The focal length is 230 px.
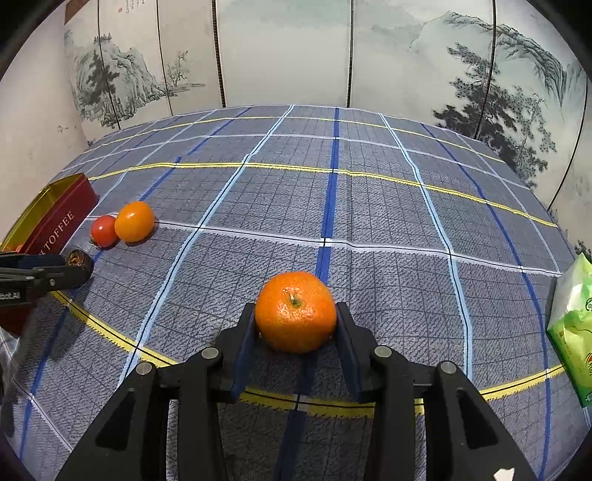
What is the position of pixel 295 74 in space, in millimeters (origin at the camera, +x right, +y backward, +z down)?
(6, -637, -633)

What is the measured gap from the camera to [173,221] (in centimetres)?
18.5

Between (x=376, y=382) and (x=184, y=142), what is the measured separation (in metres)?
0.411

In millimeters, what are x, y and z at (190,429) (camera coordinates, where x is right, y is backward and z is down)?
(-27, -41, 46)

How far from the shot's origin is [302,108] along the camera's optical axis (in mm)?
436

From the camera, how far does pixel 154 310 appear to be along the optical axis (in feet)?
0.414

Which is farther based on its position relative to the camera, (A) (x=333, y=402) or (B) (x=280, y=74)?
(B) (x=280, y=74)

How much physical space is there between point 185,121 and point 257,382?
0.556 m

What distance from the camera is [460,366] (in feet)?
0.312

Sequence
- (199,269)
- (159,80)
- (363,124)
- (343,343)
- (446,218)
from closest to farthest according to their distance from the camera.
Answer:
(343,343)
(199,269)
(446,218)
(363,124)
(159,80)

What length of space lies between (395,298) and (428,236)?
73mm

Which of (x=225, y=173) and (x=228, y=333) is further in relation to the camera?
(x=225, y=173)

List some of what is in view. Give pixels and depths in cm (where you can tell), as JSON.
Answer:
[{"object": "green packet", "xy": [574, 326]}, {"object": "mandarin", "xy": [295, 312], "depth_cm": 9.5}]

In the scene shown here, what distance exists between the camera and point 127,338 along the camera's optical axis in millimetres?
111

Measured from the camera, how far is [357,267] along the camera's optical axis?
0.147m

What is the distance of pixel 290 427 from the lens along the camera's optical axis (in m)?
0.084

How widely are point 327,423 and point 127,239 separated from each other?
19.5 cm

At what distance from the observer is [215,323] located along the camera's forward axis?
12.3 cm
